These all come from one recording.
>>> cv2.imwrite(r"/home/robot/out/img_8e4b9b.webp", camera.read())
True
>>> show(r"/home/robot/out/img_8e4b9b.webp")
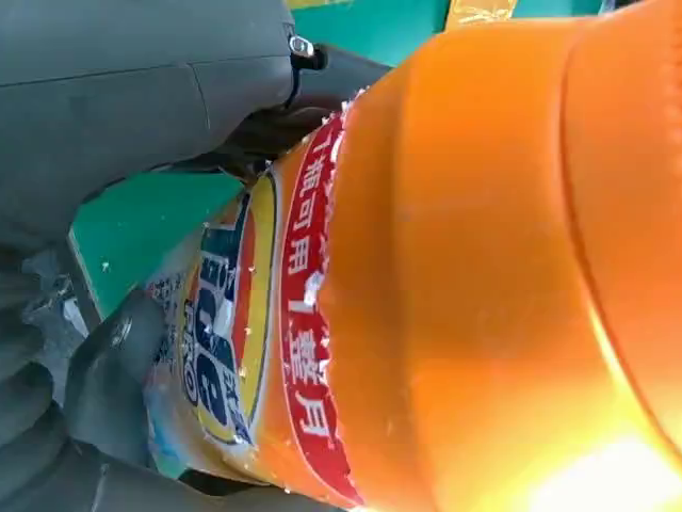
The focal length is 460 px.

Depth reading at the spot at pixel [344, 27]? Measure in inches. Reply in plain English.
About 12.7 inches.
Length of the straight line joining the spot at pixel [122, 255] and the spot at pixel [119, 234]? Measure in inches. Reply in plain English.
That's roughly 0.5 inches.
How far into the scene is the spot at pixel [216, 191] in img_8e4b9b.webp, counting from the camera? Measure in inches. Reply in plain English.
Around 11.5 inches.
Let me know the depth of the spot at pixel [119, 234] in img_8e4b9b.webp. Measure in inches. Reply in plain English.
It's roughly 10.2 inches from the lens.
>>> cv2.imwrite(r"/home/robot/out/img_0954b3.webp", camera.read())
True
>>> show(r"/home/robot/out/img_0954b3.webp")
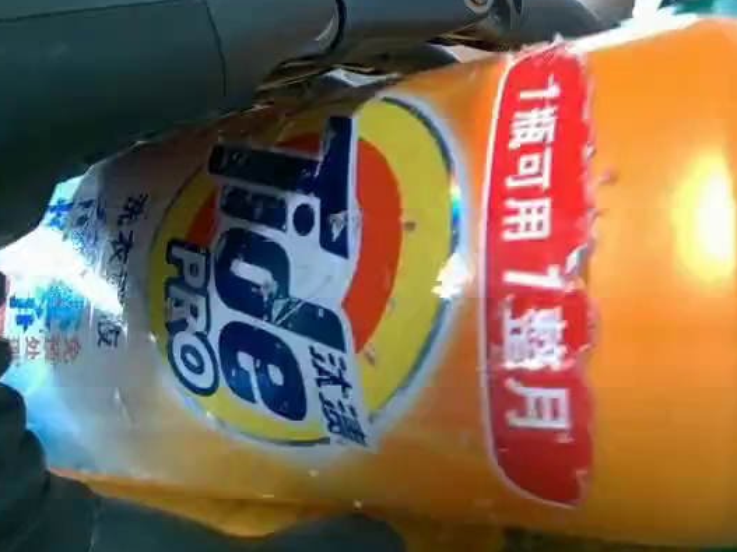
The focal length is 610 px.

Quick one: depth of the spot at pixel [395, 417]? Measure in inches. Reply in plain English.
That's 3.6 inches.
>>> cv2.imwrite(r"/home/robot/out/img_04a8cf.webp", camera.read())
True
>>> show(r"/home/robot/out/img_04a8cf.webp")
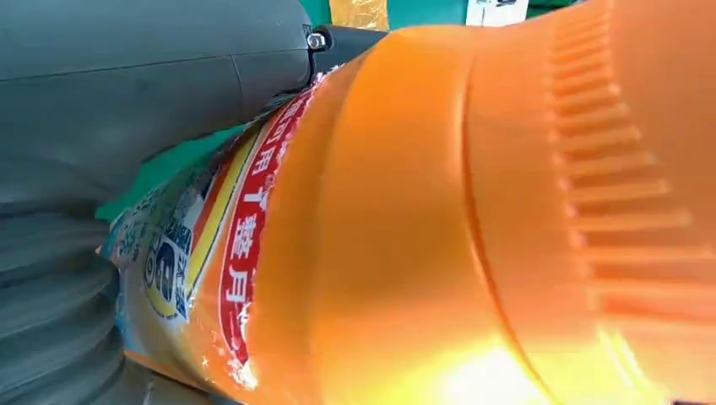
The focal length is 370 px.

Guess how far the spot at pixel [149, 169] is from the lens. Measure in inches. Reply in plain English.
11.8 inches or so.
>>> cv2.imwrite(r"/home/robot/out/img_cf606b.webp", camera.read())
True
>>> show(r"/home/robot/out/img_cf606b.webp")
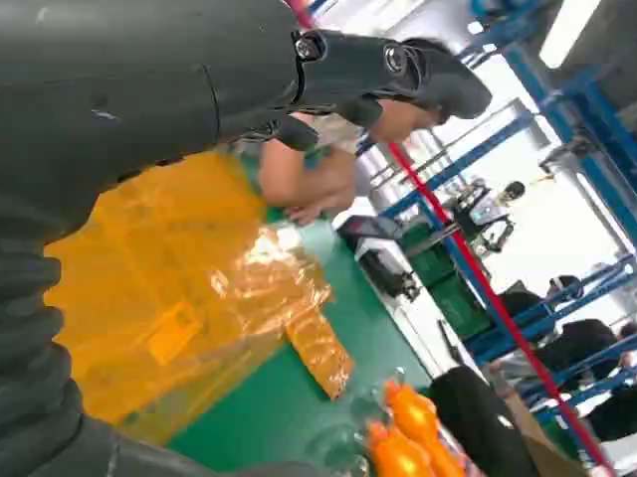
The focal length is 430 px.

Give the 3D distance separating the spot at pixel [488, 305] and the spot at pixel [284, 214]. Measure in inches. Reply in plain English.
My estimate is 93.4 inches.
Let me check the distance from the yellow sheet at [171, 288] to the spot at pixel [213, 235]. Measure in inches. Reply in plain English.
Best guess: 6.3 inches.
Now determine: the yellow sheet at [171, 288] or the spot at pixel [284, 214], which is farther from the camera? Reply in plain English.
The spot at pixel [284, 214] is further away.
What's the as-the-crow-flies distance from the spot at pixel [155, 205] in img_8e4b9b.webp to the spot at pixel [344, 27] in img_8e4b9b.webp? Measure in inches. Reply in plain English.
approx 7.0 inches
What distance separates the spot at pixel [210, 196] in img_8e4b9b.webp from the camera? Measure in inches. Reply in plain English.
Somewhere near 11.5 inches.
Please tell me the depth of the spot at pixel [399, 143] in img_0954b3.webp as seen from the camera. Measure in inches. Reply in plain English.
Somewhere near 3.5 inches.
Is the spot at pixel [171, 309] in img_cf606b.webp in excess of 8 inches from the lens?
Yep
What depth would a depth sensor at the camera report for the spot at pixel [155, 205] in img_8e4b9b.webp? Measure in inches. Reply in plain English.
It's roughly 10.6 inches from the lens.
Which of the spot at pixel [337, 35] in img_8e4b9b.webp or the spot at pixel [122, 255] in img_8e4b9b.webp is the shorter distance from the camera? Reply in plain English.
The spot at pixel [122, 255] in img_8e4b9b.webp, I think.
